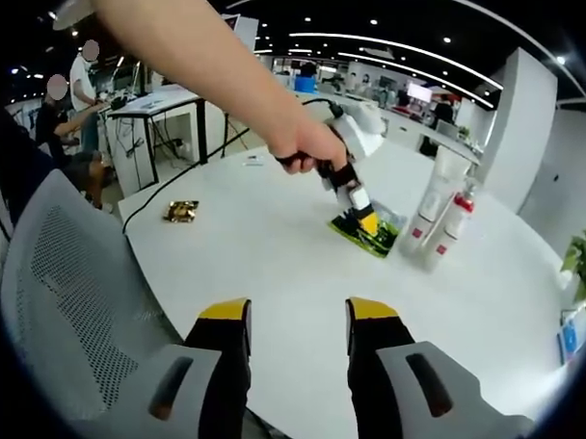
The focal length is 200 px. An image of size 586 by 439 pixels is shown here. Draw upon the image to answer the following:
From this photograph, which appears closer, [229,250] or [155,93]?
[229,250]

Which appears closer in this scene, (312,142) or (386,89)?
(312,142)

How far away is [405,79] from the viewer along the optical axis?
390.0 centimetres

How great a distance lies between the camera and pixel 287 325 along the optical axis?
0.212m

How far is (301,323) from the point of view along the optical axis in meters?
0.215

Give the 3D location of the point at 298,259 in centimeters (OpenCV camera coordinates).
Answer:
(0.8, 5.8, 29.1)

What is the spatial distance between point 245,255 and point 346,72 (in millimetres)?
6004

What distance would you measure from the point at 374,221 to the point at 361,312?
0.831ft

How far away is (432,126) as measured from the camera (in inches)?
110.25

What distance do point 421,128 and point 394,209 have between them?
2.514 meters

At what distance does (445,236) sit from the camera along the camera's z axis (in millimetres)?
241

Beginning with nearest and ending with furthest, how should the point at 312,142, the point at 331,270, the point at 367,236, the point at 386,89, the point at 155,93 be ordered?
the point at 312,142 → the point at 331,270 → the point at 367,236 → the point at 155,93 → the point at 386,89

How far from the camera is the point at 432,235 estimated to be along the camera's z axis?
0.267 metres

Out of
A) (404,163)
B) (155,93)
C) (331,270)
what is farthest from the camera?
(404,163)

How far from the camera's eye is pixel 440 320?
8.52 inches

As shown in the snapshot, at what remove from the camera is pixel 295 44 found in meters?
4.035

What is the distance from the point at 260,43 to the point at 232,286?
238.30 inches

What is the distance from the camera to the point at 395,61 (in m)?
3.779

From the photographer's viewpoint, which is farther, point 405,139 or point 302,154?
point 405,139

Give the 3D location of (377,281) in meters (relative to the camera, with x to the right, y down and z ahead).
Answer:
(0.123, 0.092, 0.271)

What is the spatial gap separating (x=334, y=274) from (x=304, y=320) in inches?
3.29

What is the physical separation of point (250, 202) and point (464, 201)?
0.371 m

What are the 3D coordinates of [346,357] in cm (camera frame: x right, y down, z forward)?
(5.8, 15.5, 18.4)
